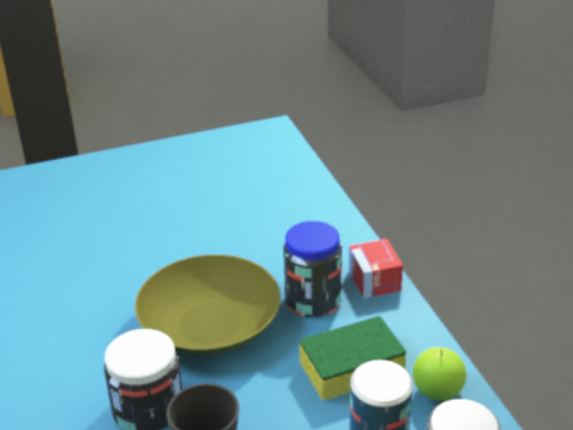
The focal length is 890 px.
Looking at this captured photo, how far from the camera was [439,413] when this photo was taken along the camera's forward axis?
92.6cm

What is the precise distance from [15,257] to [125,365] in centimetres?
41.3

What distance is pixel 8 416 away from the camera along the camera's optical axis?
3.561 feet

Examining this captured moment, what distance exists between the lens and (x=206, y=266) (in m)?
1.260

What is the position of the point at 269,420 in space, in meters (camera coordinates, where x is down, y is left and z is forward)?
(0.245, 0.020, 1.070)

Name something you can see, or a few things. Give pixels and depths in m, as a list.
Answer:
- bowl [209,303]: 1.241 m
- cup [205,418]: 1.023 m
- jar [142,379]: 1.005 m

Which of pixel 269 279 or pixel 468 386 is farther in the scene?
pixel 269 279

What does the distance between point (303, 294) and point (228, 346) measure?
137 mm

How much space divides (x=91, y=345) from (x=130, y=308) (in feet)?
0.274

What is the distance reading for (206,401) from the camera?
3.320ft

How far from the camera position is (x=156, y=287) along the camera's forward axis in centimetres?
122.6

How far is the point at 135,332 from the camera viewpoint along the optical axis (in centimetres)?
106.2

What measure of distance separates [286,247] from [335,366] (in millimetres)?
179

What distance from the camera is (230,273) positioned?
1.257m

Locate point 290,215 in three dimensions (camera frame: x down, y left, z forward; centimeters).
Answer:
(0.1, -0.6, 141.8)

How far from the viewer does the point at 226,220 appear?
141.0cm
